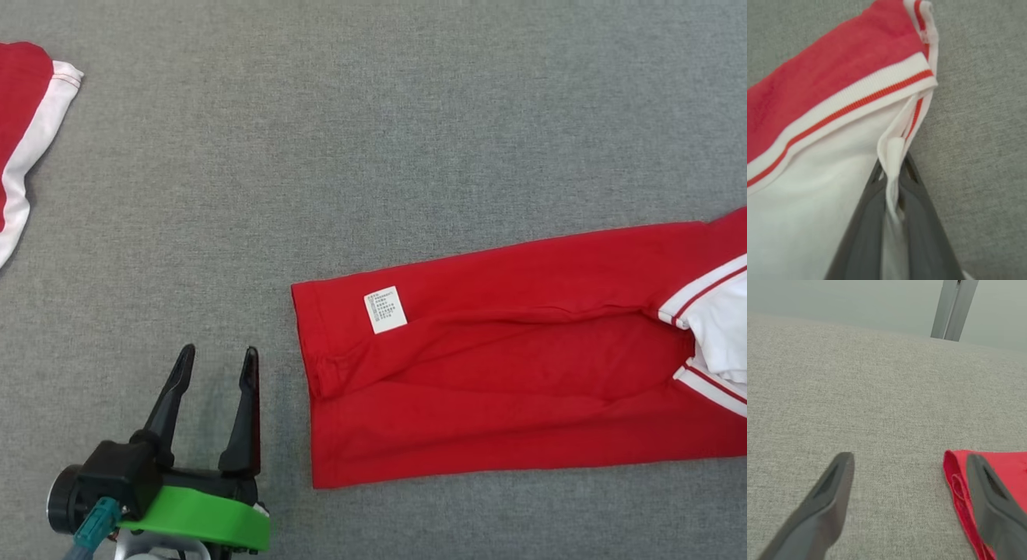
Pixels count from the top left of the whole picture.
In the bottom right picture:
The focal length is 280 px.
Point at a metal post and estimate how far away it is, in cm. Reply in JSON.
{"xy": [958, 289], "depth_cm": 62.7}
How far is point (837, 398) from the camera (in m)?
0.230
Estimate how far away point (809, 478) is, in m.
0.170
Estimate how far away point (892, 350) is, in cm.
31.7
